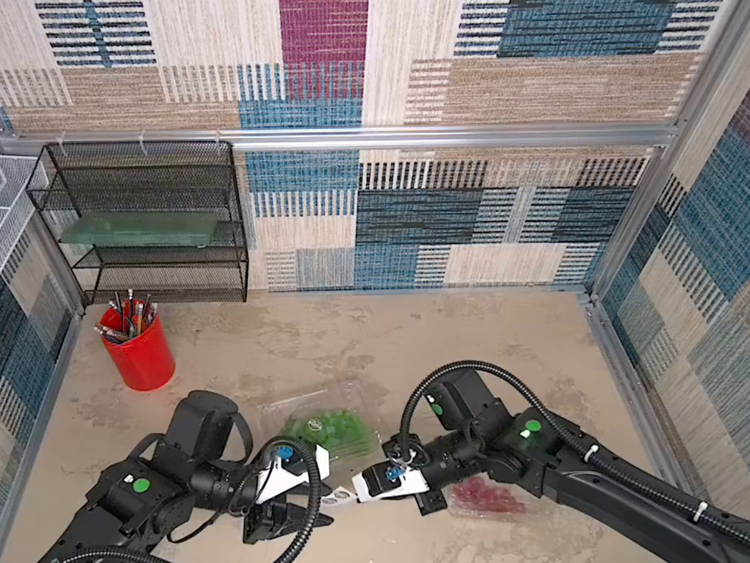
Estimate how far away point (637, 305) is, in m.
1.133
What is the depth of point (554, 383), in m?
1.072
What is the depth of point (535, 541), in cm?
88.1
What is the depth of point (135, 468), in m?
0.541
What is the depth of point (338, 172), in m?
1.048
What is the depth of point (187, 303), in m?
1.226
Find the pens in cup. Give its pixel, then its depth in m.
(129, 319), 1.013 m
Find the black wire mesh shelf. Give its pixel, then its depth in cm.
(126, 217), 109.2 cm
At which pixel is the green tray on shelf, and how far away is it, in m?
(102, 229), 1.000 m
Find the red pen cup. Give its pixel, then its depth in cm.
(134, 338), 97.2 cm
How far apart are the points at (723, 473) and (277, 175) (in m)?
0.940
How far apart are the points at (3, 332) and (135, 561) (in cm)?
66.8
